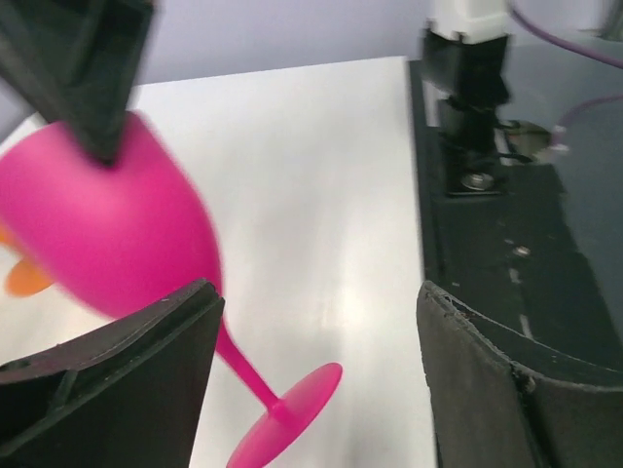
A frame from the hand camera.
Of pixel <486, 305> and pixel <46, 225>, the one in front from the camera's view is pixel <46, 225>.
Pixel <118, 389> appears at a camera distance of 8.2 cm.
Pixel <20, 194> appears at a camera distance of 17.4 cm.
Between pixel <323, 294> and pixel <433, 320>, the greater distance from the camera belongs to pixel <323, 294>.
